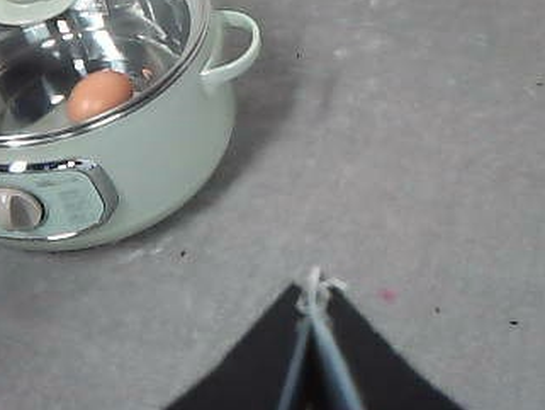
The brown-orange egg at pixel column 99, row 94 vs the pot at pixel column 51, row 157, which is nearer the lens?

The pot

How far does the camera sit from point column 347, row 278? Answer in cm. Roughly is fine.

56 cm

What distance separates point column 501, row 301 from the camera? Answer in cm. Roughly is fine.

53 cm

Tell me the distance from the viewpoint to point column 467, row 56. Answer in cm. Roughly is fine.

68 cm

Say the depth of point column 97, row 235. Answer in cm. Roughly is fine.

55 cm

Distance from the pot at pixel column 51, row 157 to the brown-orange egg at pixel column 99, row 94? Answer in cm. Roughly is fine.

11 cm

